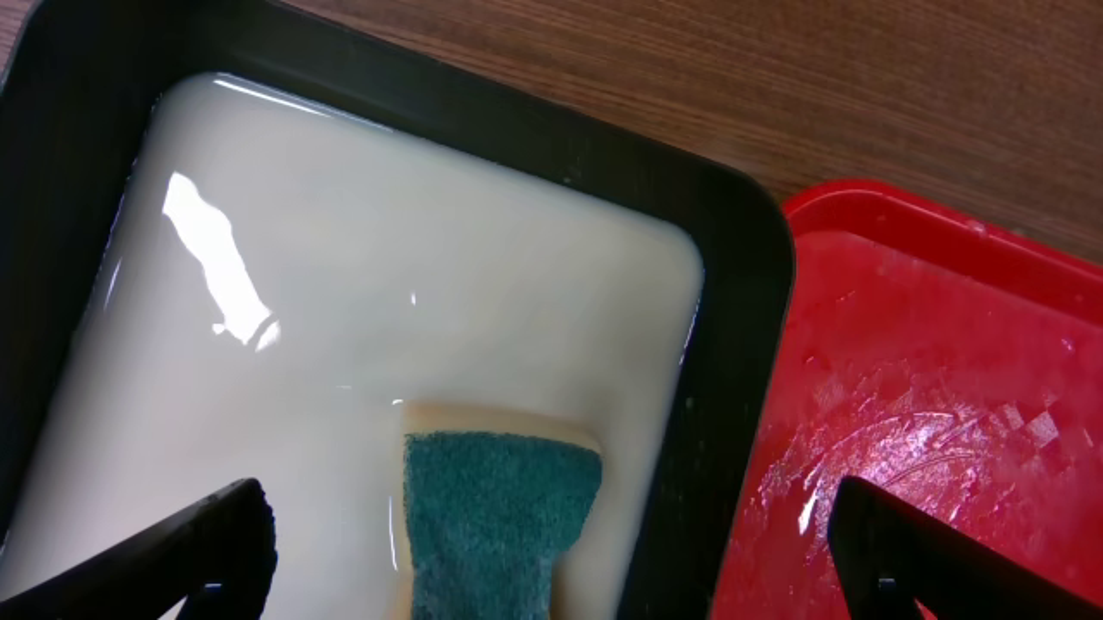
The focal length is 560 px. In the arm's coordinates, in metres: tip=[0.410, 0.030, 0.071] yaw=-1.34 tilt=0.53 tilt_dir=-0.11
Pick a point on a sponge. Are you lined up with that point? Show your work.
Sponge: at (500, 465)
Spot straight below the gripper: (511, 450)
Gap right in the image ~ -0.003 m
Gap up in the image ~ -0.004 m
Image right, in the arm's axes = (cos(yaw), sin(yaw)) = (cos(-1.34), sin(-1.34)) = (0.229, -0.973)
Image up, in the arm's axes = (-sin(yaw), cos(yaw)) = (0.973, 0.229)
Move = gap right * image right + gap up * image up = -0.003 * (0.229, -0.973) + (-0.004) * (0.973, 0.229) = (-0.005, 0.002) m
New position = tip + move = (0.410, 0.030) + (-0.005, 0.002) = (0.405, 0.032) m
Distance to move = sqrt((-0.005)**2 + 0.002**2) = 0.005 m
Lined up (within 0.02 m)? 0.005 < 0.02, so yes
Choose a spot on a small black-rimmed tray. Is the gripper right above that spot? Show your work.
Small black-rimmed tray: at (105, 52)
Spot straight below the gripper: (511, 450)
Gap right in the image ~ -0.100 m
Gap up in the image ~ 0.096 m
Image right, in the arm's axes = (cos(yaw), sin(yaw)) = (cos(-1.34), sin(-1.34)) = (0.229, -0.973)
Image up, in the arm's axes = (-sin(yaw), cos(yaw)) = (0.973, 0.229)
Move = gap right * image right + gap up * image up = -0.100 * (0.229, -0.973) + 0.096 * (0.973, 0.229) = (0.071, 0.119) m
New position = tip + move = (0.410, 0.030) + (0.071, 0.119) = (0.481, 0.149) m
Distance to move = sqrt(0.071**2 + 0.119**2) = 0.139 m
Lined up (within 0.02 m)? 0.139 >= 0.02, so no
